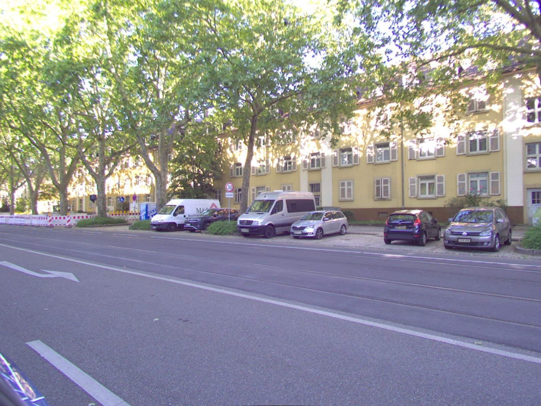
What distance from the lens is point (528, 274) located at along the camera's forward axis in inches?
279

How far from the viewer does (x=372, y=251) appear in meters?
11.9

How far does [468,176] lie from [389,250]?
15.4 metres

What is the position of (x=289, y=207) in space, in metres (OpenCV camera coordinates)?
(1.11, 0.28, 19.84)

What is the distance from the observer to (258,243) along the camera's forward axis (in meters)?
16.1

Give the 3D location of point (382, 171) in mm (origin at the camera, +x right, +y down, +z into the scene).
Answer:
(9365, -2582, 27951)

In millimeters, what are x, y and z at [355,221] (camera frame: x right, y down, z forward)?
(7251, 1527, 28450)

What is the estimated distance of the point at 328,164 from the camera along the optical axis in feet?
102

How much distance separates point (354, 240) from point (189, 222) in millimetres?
11381

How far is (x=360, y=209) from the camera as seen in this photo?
29.1 metres

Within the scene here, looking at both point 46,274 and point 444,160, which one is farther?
point 444,160

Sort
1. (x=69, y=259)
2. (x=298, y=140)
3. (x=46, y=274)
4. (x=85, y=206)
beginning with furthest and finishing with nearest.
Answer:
(x=85, y=206) → (x=298, y=140) → (x=69, y=259) → (x=46, y=274)

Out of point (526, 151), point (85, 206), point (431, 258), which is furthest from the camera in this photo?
point (85, 206)

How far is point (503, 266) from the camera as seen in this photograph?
8.07 m

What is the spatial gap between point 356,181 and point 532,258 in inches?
756

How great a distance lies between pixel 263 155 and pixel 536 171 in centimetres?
2360

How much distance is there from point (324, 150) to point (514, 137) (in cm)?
1459

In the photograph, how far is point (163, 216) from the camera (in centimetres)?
2461

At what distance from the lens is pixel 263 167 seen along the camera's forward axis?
36.9 m

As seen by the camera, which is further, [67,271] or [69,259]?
[69,259]

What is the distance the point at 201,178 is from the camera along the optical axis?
38.5 meters

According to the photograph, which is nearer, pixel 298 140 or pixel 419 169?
pixel 419 169

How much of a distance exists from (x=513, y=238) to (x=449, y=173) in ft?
38.0
